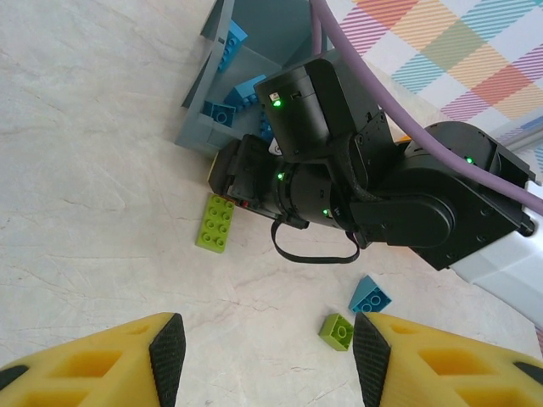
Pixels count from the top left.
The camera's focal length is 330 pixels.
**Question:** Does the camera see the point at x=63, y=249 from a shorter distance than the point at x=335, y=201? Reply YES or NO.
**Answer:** NO

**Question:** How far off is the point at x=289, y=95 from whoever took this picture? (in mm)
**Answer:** 207 mm

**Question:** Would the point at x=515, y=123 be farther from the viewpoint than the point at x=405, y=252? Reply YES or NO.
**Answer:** YES

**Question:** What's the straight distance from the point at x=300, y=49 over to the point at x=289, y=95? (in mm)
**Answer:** 343 mm

